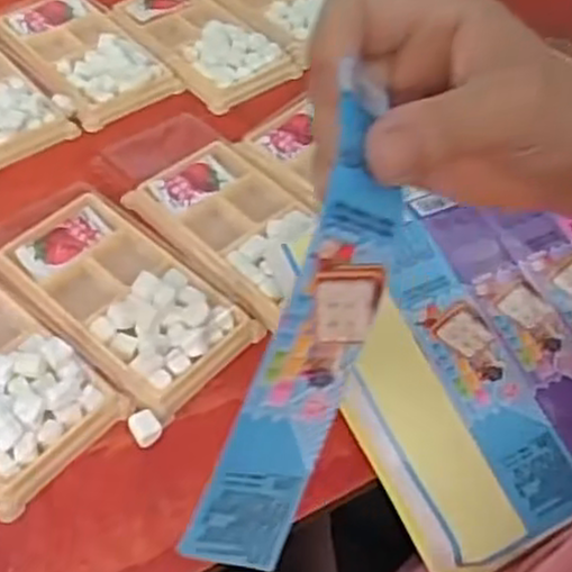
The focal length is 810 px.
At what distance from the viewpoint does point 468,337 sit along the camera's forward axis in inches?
16.85

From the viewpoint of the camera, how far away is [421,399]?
51.5cm

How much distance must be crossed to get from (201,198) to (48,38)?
0.179 meters

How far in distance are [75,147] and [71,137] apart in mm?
14

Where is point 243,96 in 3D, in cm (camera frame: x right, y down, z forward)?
(-2.9, -12.9, 54.2)

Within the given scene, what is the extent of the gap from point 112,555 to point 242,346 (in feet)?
0.399

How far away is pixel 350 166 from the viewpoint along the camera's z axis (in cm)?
24.6

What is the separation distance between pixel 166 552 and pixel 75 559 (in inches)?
1.54

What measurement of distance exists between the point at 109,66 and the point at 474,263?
0.265 metres

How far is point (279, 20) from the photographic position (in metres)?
0.592

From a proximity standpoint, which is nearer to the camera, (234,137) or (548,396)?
(548,396)

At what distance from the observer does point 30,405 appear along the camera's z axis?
0.372 metres

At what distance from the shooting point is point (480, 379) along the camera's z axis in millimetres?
421

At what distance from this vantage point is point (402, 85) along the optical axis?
284mm

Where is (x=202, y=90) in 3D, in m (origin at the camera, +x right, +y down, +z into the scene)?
(-0.057, -0.132, 0.539)

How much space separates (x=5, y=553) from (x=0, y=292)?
5.15 inches

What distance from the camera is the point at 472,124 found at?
0.840 ft

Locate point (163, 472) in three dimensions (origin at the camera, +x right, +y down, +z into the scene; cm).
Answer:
(-5.8, 8.5, 37.9)

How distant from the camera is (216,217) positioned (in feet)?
1.540
